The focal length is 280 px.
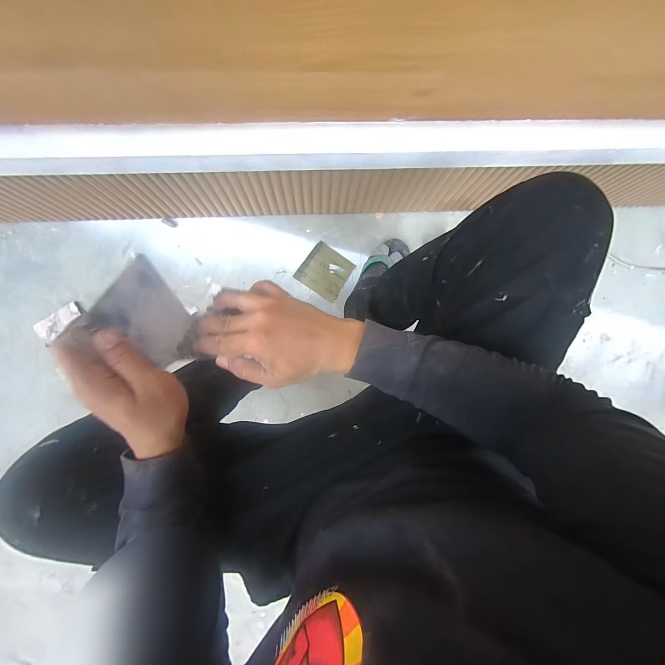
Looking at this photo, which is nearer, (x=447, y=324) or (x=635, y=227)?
(x=447, y=324)

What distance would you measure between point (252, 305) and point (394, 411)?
21.9 cm

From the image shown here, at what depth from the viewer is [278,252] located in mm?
694

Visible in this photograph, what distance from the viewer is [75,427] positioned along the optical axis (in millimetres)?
326

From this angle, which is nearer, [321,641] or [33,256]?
[321,641]

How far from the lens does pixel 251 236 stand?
2.225ft

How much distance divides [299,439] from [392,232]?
1.815 feet

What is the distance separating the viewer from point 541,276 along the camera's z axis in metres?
0.303

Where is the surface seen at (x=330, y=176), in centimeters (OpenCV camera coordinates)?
(-0.5, -46.3, 83.7)

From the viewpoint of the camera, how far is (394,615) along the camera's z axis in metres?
0.178

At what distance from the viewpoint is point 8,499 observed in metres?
0.276

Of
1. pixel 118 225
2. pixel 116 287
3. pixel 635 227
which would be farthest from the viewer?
pixel 635 227

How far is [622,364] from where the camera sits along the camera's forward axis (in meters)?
0.768

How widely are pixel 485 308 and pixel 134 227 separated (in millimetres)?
751

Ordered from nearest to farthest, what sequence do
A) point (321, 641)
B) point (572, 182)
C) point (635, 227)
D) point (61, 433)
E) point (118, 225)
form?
point (321, 641) → point (572, 182) → point (61, 433) → point (118, 225) → point (635, 227)

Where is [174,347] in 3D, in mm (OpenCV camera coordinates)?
(-172, 16, 308)

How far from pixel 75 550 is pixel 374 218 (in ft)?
2.447

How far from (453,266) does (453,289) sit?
0.032m

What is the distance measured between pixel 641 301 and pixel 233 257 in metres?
1.072

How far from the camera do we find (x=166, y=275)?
676mm

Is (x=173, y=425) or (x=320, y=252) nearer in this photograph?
(x=173, y=425)

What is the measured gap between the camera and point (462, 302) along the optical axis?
0.352 m

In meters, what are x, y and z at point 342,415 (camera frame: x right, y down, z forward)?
(0.012, 0.108, 0.365)
